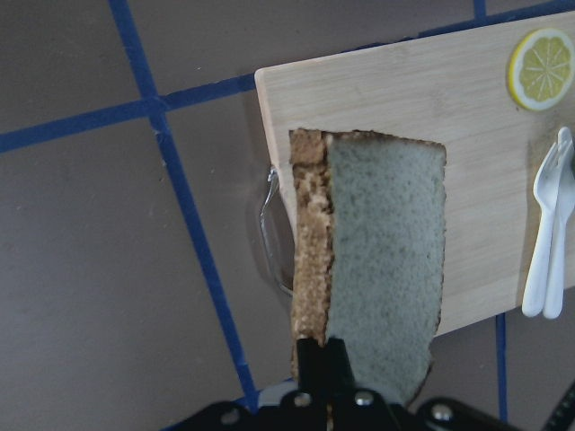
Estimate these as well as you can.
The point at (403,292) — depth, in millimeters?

173

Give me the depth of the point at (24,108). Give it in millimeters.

237

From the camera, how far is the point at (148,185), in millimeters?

268

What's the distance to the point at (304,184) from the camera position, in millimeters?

149

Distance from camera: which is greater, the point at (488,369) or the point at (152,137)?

point at (488,369)

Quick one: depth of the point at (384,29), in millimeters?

281

